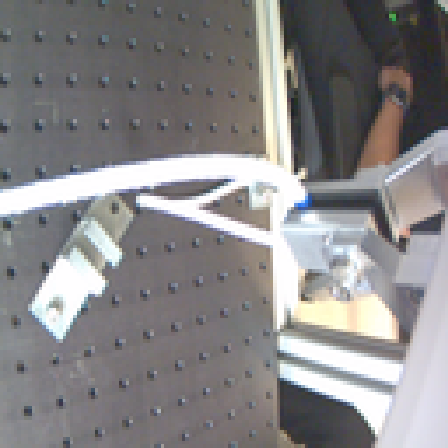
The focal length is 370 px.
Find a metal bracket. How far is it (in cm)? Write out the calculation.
Pixel: (75, 274)
Endpoints: (61, 252), (103, 277)
Size in pixels = √((103 - 61)² + (277 - 252)²) = 49 px
Real size ≈ 3.0 cm
Depth = focal length × real size / size in pixels = 370 × 3.0 / 49 = 22.7 cm
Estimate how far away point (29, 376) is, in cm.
22.3
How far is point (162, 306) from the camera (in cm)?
28.7
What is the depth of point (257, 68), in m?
0.353
